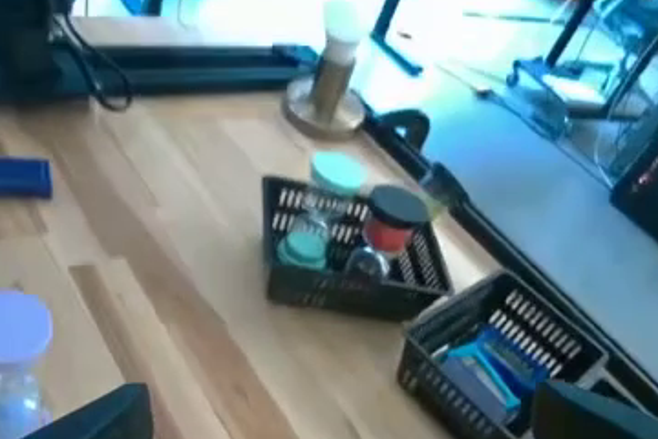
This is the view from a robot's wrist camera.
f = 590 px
[request] Does nudging the pale blue lid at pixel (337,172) toward the right edge of the picture mean closing in on the blue block at pixel (0,176) sideways?
[a] yes [b] no
[reply] [b]
[request] If a detector's box slid from the blue block at pixel (0,176) onto the pale blue lid by mistake, did it slide left or right?
[a] right [b] left
[reply] [a]
